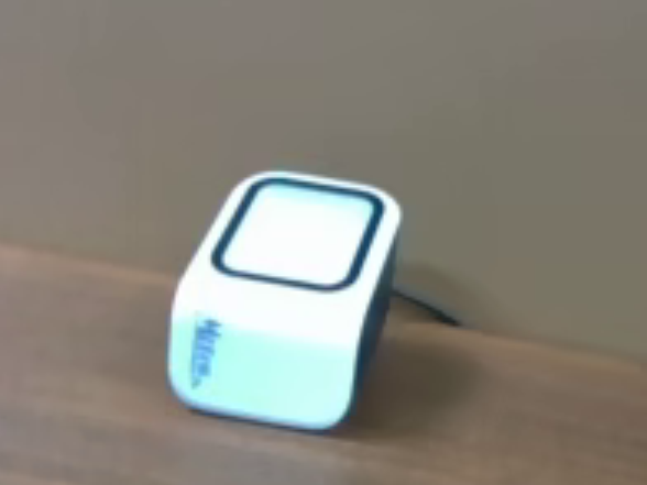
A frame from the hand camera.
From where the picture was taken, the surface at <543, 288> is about 62.5 centimeters away.
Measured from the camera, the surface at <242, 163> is 65.9 centimeters away.
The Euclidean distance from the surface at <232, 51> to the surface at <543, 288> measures 22.1 centimeters.
